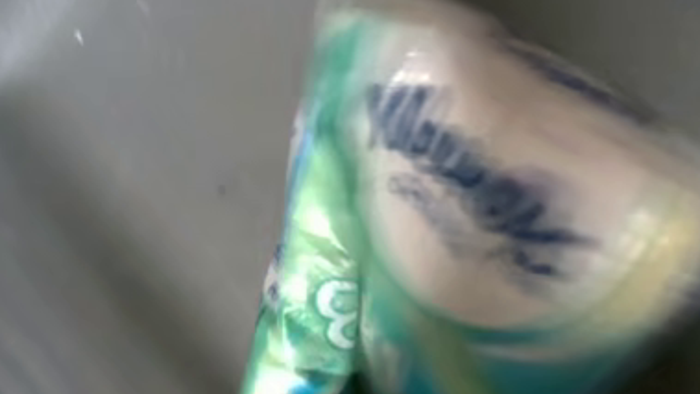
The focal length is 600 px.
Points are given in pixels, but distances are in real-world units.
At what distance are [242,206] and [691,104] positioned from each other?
7.7cm

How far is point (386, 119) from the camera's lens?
7.0 cm

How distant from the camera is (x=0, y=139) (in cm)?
13.7

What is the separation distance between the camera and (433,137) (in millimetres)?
67

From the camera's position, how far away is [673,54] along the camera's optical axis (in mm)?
75

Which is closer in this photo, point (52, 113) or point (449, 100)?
point (449, 100)

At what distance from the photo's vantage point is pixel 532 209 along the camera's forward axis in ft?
0.20

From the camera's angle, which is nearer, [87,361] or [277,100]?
[277,100]

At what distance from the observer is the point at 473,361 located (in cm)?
6.4

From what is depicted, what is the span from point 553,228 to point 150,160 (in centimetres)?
8.4

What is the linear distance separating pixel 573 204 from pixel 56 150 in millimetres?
109

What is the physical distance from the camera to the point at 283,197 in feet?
0.36

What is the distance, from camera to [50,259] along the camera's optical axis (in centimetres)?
14.0

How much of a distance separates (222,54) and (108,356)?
0.245 feet

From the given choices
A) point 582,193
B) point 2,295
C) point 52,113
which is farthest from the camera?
point 2,295

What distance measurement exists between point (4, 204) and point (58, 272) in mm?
19

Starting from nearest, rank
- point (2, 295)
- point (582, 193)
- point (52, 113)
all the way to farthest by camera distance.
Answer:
point (582, 193), point (52, 113), point (2, 295)

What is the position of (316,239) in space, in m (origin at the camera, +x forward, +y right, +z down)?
(0.080, -0.004, 0.006)

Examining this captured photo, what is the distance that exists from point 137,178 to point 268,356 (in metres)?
0.05

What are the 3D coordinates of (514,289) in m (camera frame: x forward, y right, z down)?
(0.062, 0.018, 0.010)

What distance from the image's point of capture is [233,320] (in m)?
0.12

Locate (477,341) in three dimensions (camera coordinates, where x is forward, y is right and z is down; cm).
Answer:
(6.4, 1.4, 1.6)

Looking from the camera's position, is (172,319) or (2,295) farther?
(2,295)
